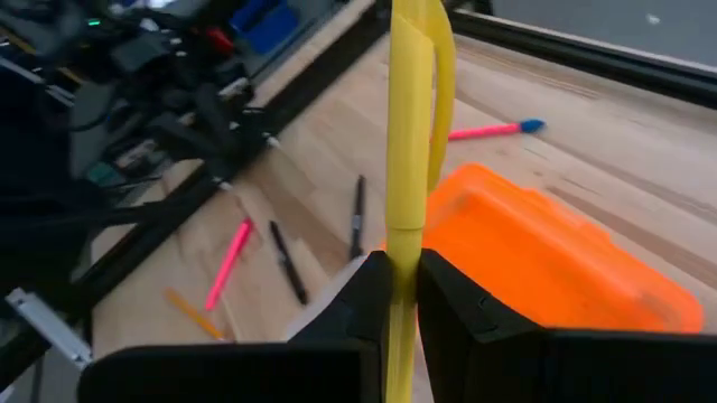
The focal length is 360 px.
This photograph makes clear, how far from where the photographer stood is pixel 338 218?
1.475ft

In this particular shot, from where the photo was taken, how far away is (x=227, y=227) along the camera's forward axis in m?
0.543

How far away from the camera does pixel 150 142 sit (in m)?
0.384

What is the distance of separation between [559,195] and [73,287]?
71.8 cm

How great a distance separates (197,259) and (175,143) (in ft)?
0.712

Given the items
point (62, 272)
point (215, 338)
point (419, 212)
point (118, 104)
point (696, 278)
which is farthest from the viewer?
point (62, 272)

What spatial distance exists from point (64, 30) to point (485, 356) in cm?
47.2

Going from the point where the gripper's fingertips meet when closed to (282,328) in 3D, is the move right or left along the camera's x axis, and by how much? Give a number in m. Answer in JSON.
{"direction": "left", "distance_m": 0.103}

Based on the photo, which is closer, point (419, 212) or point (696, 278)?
point (419, 212)

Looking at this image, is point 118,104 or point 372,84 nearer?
point 118,104

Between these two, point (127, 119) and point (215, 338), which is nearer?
point (127, 119)

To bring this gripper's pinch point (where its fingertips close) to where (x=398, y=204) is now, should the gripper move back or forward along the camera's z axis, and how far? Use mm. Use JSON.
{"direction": "back", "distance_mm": 17}

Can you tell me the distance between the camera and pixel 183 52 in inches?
15.18

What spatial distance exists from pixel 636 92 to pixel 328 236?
35.6 cm

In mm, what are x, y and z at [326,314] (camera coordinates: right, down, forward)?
(-7, 20, 66)

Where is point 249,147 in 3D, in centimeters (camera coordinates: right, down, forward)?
(-19.2, -9.1, 59.5)

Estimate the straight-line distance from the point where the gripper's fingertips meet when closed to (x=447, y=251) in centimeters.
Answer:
25.7

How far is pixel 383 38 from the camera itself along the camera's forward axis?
0.617 metres

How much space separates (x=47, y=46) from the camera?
347mm

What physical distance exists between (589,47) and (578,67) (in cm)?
2.2

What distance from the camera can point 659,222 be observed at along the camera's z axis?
0.287m

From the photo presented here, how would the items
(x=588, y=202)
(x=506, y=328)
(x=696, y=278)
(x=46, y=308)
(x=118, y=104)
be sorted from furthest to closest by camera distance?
(x=46, y=308) > (x=118, y=104) > (x=588, y=202) > (x=696, y=278) > (x=506, y=328)

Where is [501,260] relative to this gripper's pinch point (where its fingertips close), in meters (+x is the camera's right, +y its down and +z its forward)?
(0.111, 0.033, 0.217)

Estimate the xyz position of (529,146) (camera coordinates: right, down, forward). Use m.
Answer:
(0.171, -0.059, 0.378)

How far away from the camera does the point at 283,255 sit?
45.4cm

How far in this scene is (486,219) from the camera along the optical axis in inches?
13.86

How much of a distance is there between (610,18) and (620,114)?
15.2cm
